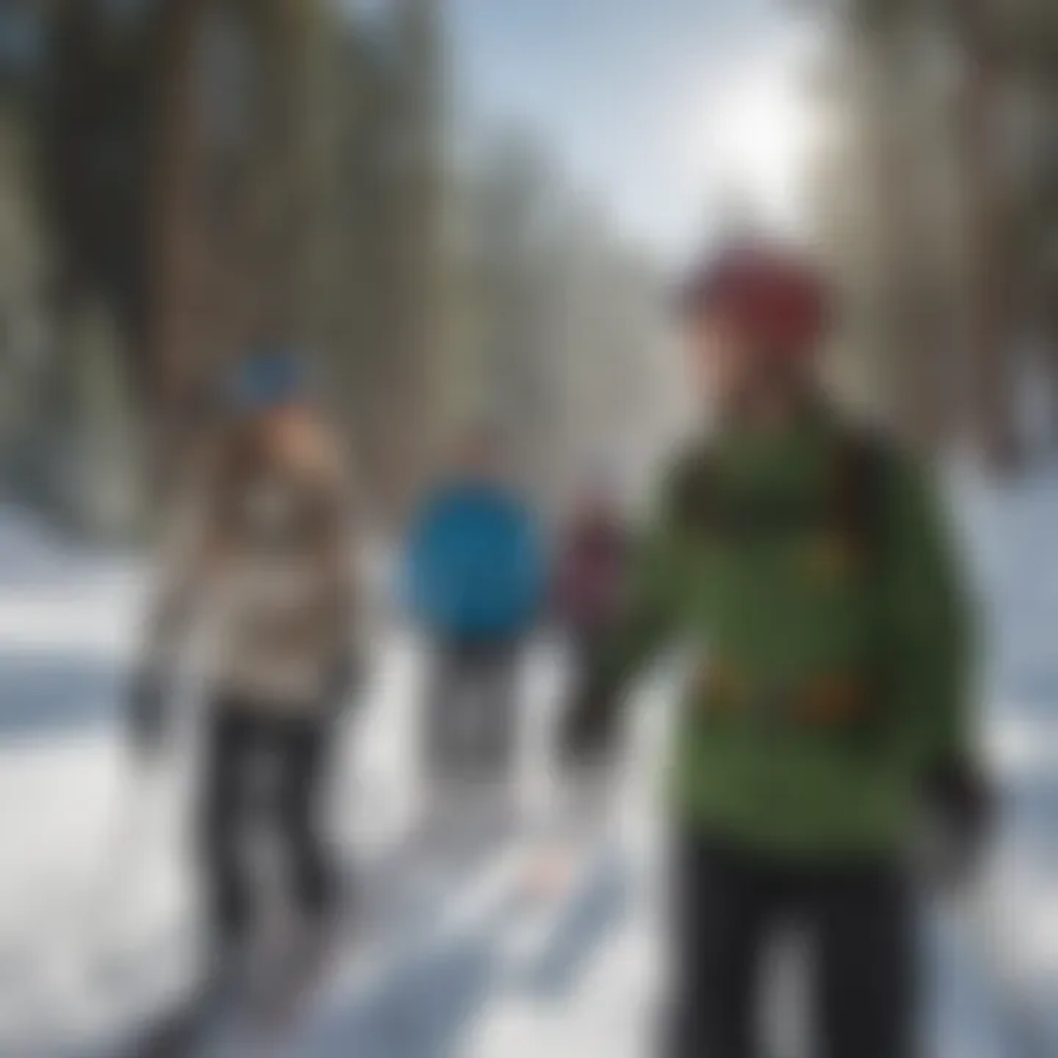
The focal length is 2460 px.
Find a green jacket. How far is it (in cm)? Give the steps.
Location: (800, 647)
Opposite edges: (773, 435), (830, 854)
Apparent size = sqrt((830 - 773)^2 + (854 - 435)^2) = 423 px
Real size: about 77.3 cm
Distance from the camera = focal length * real size / apparent size = 2460 * 77.3 / 423 = 449.5 cm
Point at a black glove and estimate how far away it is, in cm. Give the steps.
Location: (955, 822)
Opposite edges: (949, 888), (961, 760)
Apparent size = sqrt((961 - 949)^2 + (888 - 760)^2) = 129 px
Real size: about 23.3 cm
Distance from the camera = focal length * real size / apparent size = 2460 * 23.3 / 129 = 444.3 cm
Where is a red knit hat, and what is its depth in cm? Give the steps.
Location: (763, 297)
Opposite edges: (692, 272), (828, 319)
Apparent size = sqrt((828 - 692)^2 + (319 - 272)^2) = 144 px
Real size: about 27.6 cm
Distance from the camera = focal length * real size / apparent size = 2460 * 27.6 / 144 = 471.5 cm
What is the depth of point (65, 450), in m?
5.496
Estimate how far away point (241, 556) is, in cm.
535.4
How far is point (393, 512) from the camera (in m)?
5.328
